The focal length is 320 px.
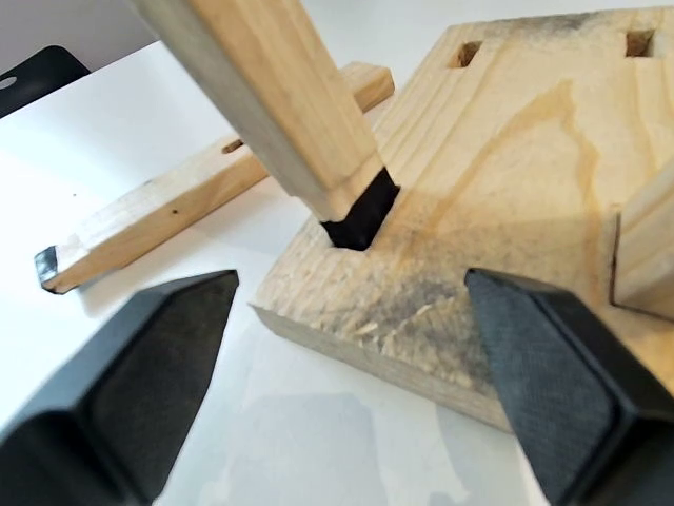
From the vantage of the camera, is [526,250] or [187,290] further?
[526,250]

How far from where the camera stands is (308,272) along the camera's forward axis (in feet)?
0.396

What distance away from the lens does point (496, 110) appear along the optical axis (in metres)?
0.149

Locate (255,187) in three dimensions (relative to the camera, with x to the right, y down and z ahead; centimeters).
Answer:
(-5.6, -5.3, 20.8)

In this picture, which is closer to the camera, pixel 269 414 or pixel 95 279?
pixel 269 414

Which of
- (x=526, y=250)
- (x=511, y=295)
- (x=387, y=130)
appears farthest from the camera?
(x=387, y=130)

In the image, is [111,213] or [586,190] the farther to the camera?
[111,213]

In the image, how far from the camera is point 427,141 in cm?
14.9

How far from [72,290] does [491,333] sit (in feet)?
0.720

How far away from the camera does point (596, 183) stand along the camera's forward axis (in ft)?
0.365

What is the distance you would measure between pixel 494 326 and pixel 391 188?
6.8 centimetres

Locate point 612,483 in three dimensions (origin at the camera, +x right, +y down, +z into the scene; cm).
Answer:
(4.4, 3.4, 5.0)

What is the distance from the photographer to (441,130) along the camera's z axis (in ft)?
0.495

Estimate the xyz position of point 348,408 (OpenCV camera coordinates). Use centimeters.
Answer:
(0.3, 5.0, 11.5)

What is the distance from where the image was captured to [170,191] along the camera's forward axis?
0.628 feet

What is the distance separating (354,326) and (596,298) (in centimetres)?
7.0

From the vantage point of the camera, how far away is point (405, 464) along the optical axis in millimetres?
102

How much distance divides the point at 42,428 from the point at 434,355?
3.32 inches

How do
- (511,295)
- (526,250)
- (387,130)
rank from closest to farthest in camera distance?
(511,295), (526,250), (387,130)

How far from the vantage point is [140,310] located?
6.5 cm

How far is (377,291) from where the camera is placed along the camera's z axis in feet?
0.354

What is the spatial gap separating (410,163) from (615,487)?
0.126m

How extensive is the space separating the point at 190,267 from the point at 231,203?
0.050 metres
